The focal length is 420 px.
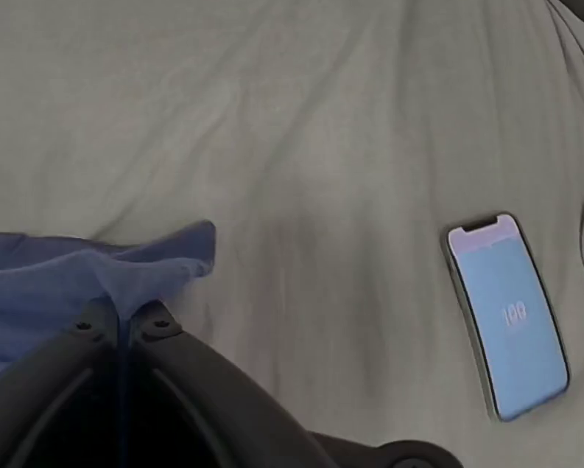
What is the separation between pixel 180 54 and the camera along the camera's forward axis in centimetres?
37.8

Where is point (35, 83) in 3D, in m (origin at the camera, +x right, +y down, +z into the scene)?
(-0.251, -0.146, 0.339)

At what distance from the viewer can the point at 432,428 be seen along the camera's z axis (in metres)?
0.252

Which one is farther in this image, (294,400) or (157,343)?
(294,400)

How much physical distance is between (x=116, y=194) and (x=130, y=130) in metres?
0.067

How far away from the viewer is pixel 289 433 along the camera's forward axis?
69mm

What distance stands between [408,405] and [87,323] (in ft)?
0.735

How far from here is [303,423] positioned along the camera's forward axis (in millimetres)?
246

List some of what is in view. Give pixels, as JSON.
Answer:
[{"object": "lit phone", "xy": [508, 325]}]

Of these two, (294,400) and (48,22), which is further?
(48,22)

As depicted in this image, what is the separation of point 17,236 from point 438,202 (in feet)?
1.045

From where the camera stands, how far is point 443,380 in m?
0.266

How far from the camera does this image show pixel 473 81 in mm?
385

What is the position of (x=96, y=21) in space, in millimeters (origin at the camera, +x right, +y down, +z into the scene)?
(-215, -243, 397)

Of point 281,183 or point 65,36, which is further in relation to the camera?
point 65,36

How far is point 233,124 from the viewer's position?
1.110 ft

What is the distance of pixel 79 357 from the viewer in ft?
0.258

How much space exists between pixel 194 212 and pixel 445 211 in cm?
19.0
